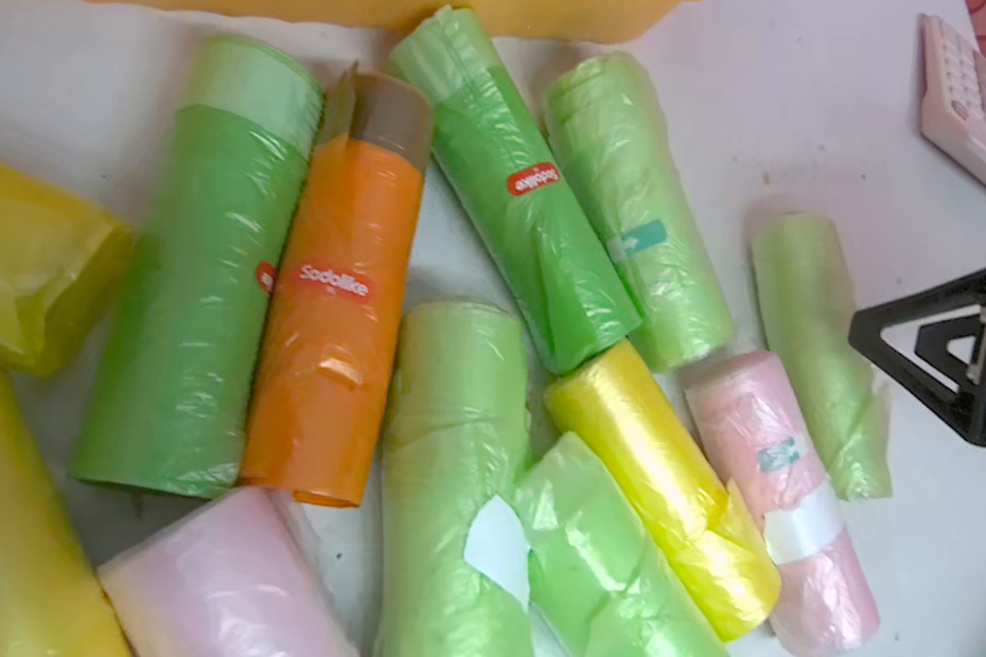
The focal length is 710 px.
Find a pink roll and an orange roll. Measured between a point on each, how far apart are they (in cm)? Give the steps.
Pink roll: pixel (218, 596), depth ≈ 20.1 cm
Orange roll: pixel (338, 296), depth ≈ 24.1 cm
Offset in the image plane ≈ 8.5 cm
Depth offset = 24.1 - 20.1 = 4.0 cm
Total distance = sqrt(offset in the image plane^2 + depth offset^2) = sqrt(8.5^2 + 4.0^2) = 9.4 cm
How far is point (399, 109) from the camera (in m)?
0.266
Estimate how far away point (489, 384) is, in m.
0.257
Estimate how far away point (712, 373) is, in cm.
34.0
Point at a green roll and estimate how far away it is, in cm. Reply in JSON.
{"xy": [621, 614], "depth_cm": 26.9}
